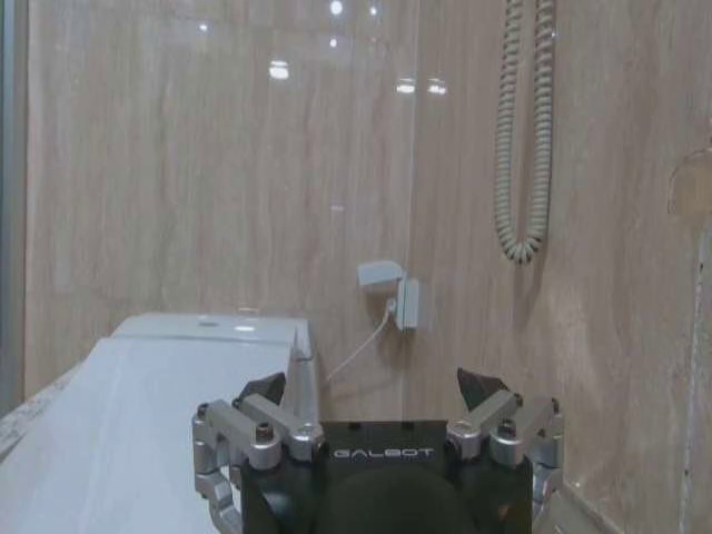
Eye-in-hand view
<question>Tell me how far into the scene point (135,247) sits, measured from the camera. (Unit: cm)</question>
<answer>101.7</answer>
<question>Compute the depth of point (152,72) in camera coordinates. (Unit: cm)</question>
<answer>101.1</answer>
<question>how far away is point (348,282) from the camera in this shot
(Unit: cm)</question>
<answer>108.0</answer>
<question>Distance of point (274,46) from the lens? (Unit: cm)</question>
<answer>104.1</answer>
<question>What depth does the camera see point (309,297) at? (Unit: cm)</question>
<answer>107.2</answer>
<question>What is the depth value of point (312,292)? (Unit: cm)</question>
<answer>107.2</answer>
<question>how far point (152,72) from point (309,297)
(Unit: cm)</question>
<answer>64.7</answer>
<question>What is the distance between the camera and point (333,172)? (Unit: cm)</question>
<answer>106.9</answer>
